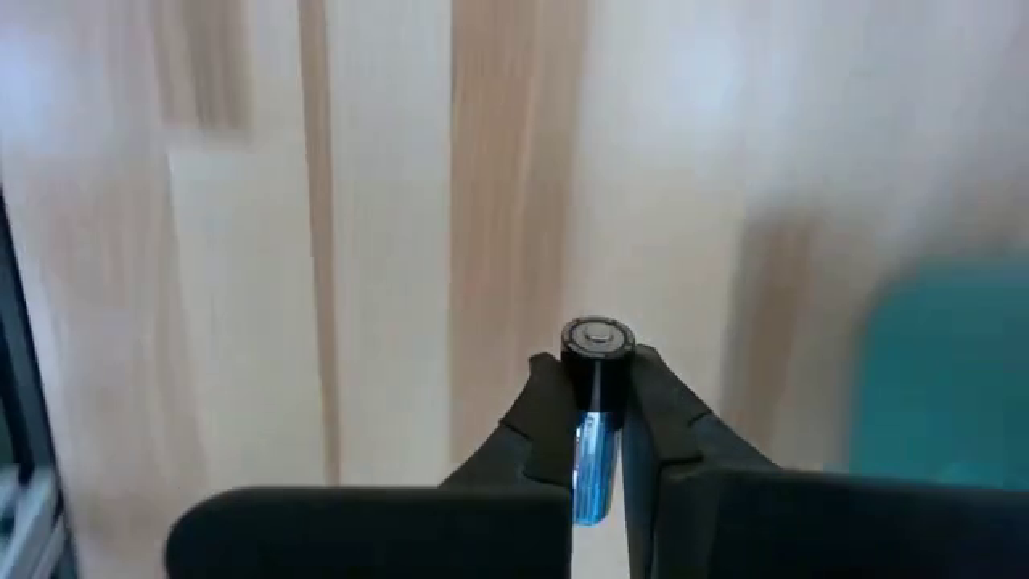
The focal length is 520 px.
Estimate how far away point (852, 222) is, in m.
0.154
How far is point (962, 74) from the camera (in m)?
0.142
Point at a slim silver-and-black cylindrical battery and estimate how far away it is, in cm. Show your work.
Location: (598, 340)
Opposite edges: (598, 317), (598, 521)
Apparent size = 521 - 317 = 204 px
Real size ≈ 3.6 cm
Distance = focal length · real size / apparent size = 520 · 3.6 / 204 = 9.2 cm
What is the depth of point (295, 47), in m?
0.147
